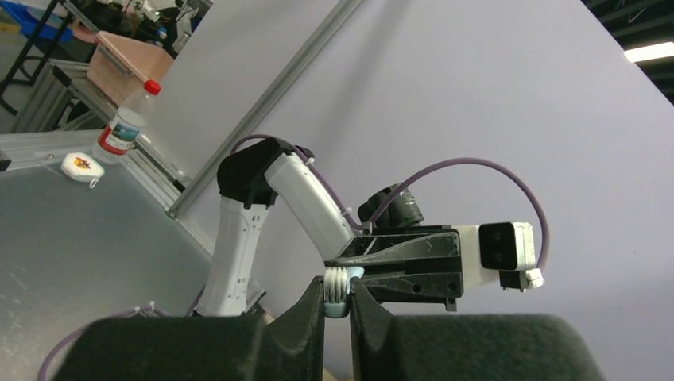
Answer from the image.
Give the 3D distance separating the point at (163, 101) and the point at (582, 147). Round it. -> 107 centimetres
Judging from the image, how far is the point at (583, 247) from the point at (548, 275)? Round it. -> They're about 9 centimetres apart.
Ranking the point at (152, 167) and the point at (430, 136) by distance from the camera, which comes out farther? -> My answer is the point at (152, 167).
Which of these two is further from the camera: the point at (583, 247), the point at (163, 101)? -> The point at (163, 101) is the farther one.
